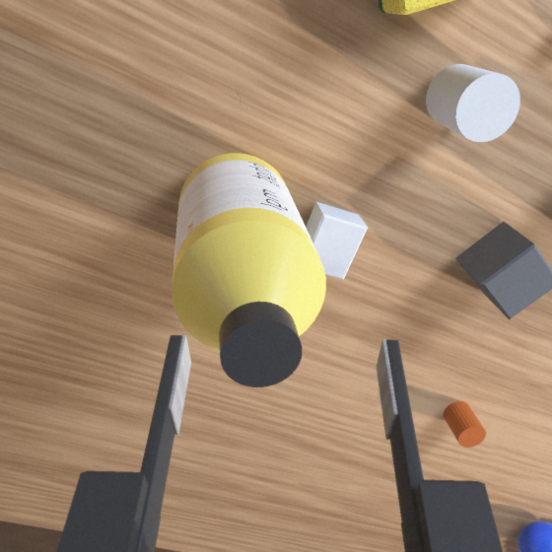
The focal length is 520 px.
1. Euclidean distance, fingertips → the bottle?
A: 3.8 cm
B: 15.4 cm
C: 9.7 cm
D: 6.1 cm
D
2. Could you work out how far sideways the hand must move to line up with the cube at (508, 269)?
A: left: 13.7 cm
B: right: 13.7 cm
B
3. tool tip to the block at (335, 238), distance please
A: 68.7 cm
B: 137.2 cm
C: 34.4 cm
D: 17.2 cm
D
